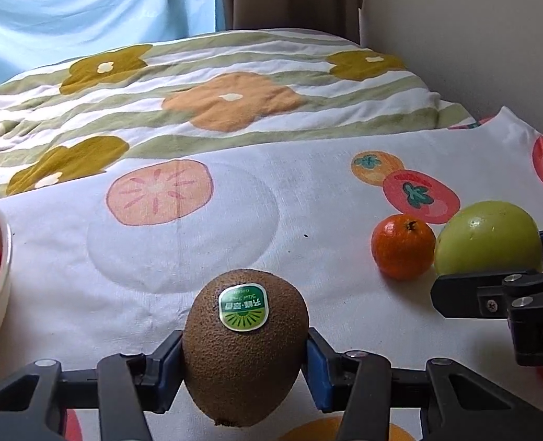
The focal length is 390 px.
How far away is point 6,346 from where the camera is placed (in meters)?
0.17

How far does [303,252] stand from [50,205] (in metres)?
0.20

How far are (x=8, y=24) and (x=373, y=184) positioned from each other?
151.2 centimetres

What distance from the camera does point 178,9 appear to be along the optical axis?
131.6 cm

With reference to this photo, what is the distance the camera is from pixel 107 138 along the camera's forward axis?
676 millimetres

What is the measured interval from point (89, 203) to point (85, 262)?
6.3cm

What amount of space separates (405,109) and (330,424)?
692 millimetres

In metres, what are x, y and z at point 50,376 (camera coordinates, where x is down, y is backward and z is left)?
(0.038, -0.080, 0.055)

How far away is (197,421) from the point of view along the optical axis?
0.501ft

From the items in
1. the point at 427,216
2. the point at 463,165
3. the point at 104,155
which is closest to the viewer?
the point at 427,216

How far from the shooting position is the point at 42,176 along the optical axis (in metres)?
0.60

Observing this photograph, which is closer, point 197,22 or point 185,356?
point 185,356

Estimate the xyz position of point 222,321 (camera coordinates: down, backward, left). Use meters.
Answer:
(0.034, -0.127, 0.016)

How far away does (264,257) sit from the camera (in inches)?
8.92

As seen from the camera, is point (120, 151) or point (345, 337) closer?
point (345, 337)

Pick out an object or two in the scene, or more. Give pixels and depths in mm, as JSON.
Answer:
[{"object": "bed", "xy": [231, 222], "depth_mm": 249}, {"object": "bowl", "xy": [0, 287], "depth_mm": 165}]

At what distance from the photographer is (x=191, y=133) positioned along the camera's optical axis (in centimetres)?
68.1

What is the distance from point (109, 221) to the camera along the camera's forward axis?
0.25m
